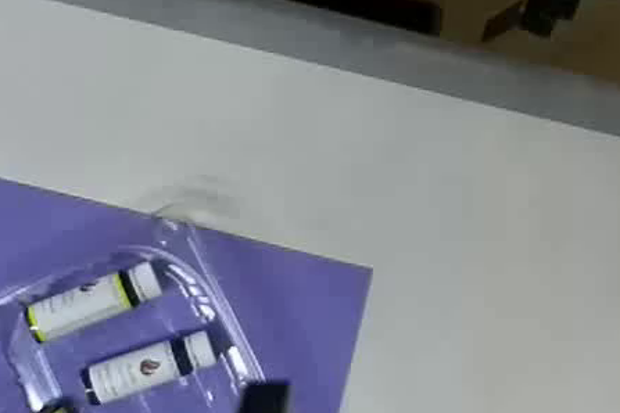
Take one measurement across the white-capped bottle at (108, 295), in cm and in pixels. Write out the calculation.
Real span ≈ 7.9 cm
Opposite edges: (27, 327), (155, 277)
Apparent span = sqrt((155 - 27)^2 + (327 - 277)^2) = 137 px
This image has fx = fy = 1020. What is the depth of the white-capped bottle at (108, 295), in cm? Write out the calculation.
Depth = focal length * real span / apparent span = 1020 * 7.9 / 137 = 58.8 cm
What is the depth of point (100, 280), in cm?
59.9
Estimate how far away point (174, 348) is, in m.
0.616
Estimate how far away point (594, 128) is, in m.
0.664
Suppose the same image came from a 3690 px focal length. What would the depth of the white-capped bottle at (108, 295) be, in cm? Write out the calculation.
Depth = focal length * real span / apparent span = 3690 * 7.9 / 137 = 212.8 cm
